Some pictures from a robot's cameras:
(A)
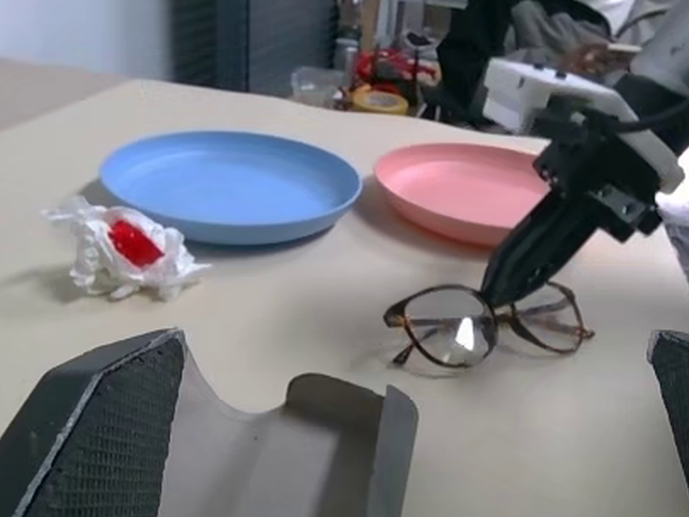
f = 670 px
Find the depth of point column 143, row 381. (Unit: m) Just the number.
0.086
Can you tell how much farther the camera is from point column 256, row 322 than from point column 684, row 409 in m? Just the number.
0.287
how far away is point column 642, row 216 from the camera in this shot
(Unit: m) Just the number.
0.333
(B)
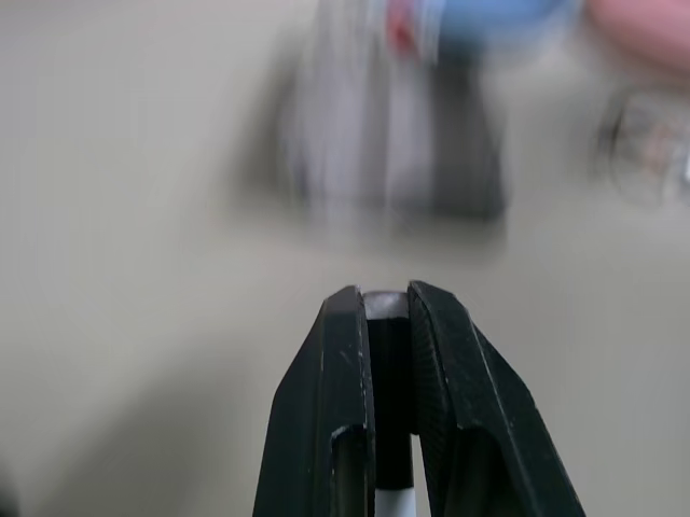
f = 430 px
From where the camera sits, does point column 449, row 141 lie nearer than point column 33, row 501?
no
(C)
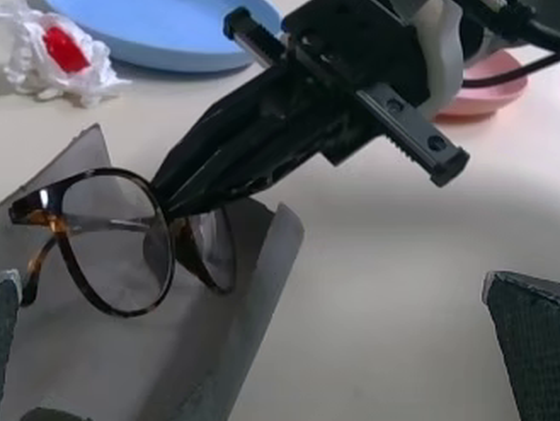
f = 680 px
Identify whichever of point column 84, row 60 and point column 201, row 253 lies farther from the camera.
point column 84, row 60
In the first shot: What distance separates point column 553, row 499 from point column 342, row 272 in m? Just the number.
0.208
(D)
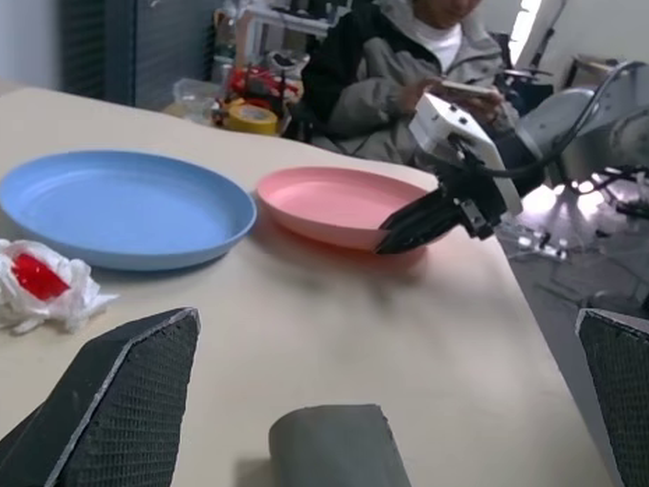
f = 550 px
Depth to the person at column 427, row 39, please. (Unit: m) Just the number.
1.321
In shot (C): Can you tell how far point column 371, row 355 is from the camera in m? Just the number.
0.290
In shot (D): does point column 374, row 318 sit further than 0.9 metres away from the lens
no
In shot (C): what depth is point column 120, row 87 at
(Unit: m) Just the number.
0.419
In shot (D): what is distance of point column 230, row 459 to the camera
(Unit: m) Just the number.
0.262
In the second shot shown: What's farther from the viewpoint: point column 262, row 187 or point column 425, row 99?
point column 425, row 99
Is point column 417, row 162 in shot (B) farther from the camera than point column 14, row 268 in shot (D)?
no
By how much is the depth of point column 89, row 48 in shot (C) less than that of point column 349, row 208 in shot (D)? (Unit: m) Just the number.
0.167
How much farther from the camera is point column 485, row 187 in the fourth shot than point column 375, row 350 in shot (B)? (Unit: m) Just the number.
0.344
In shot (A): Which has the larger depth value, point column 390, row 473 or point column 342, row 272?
point column 342, row 272
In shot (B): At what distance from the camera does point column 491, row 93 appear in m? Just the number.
0.273
